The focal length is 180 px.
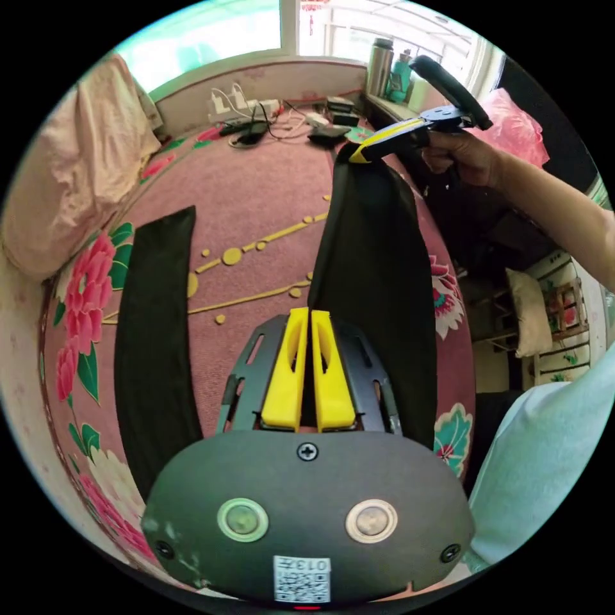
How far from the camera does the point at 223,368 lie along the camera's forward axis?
0.853ft

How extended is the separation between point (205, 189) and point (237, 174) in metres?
0.09

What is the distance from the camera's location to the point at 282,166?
1.200ft

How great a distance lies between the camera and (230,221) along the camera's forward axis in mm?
324

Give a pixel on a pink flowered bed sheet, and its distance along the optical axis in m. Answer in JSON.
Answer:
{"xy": [256, 192], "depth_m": 0.342}

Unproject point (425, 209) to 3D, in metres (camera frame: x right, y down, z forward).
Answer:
(0.301, -0.267, 0.364)

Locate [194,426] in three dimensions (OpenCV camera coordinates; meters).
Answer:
(-0.195, 0.193, 0.231)

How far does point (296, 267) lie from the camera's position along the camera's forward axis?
30.0 cm

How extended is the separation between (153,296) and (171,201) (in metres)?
0.29

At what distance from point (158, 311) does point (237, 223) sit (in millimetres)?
235

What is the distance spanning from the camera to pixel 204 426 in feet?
0.77

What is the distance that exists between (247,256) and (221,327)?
132mm

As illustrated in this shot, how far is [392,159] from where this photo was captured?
0.39 m

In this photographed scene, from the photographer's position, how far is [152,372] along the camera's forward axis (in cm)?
24.8

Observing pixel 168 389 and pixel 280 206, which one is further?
pixel 280 206

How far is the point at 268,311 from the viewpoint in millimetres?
282
